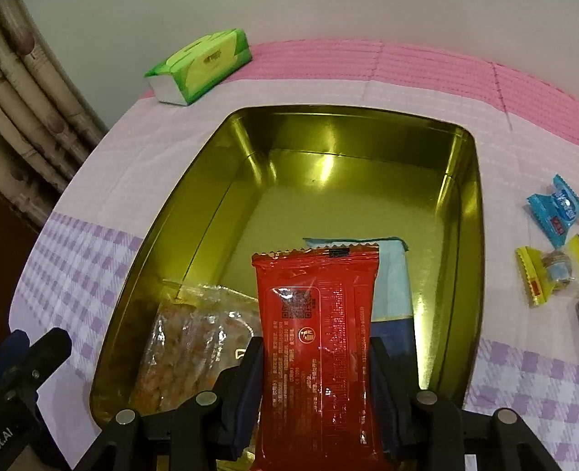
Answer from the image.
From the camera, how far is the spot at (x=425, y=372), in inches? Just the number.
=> 4.8
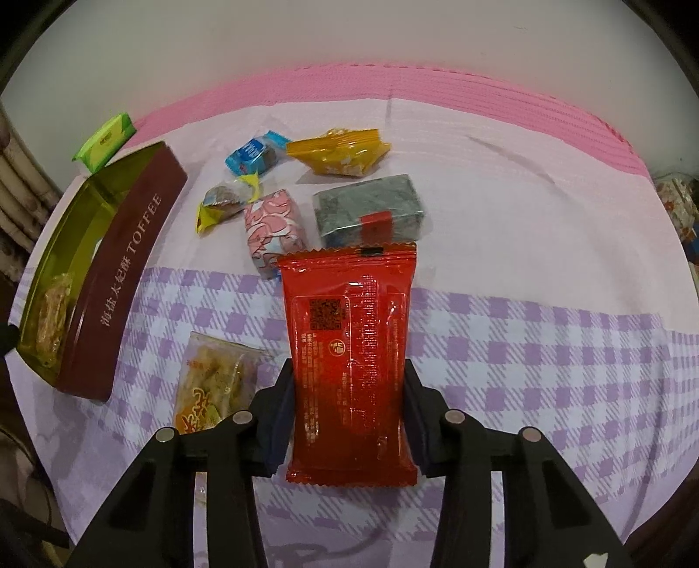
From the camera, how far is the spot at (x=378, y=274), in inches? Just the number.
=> 4.4
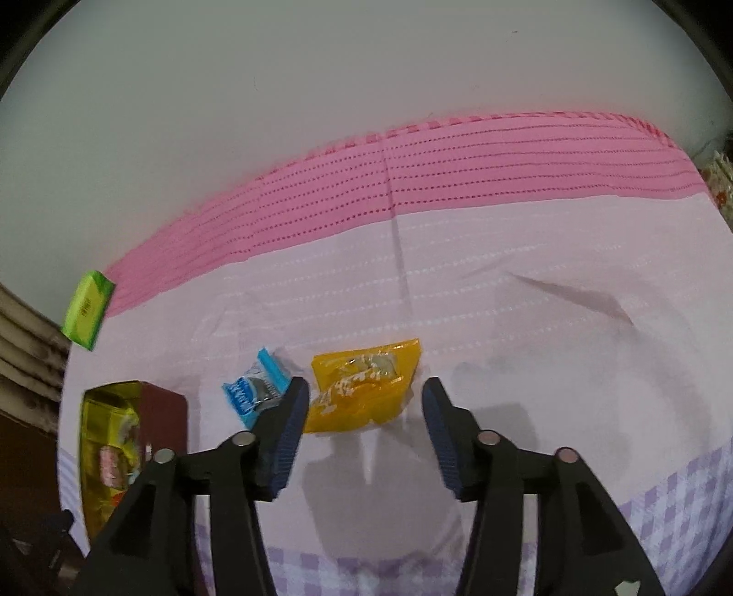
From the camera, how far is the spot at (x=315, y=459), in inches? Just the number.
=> 6.1
